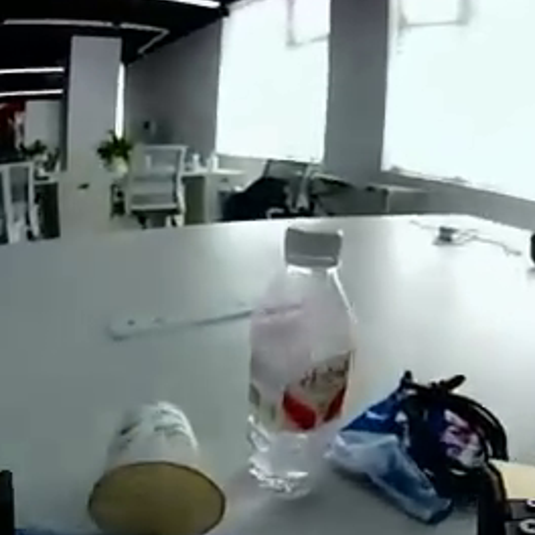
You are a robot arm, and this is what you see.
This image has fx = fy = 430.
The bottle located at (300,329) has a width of 5.5 cm.
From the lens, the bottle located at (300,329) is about 22.7 cm away.
